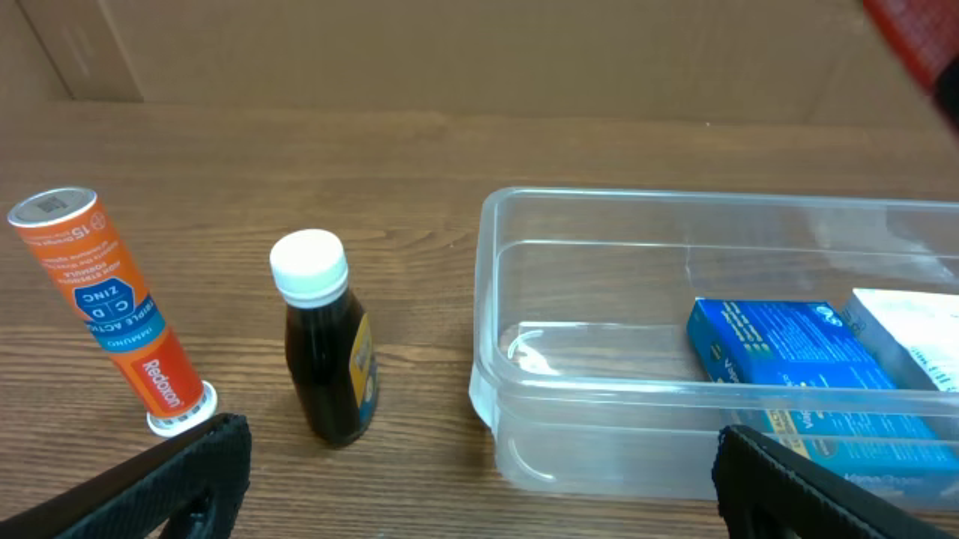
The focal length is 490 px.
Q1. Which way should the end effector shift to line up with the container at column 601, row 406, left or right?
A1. right

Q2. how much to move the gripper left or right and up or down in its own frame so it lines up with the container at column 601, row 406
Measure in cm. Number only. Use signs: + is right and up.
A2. 4.5, -5.2

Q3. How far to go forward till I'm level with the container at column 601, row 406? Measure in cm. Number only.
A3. 6.9

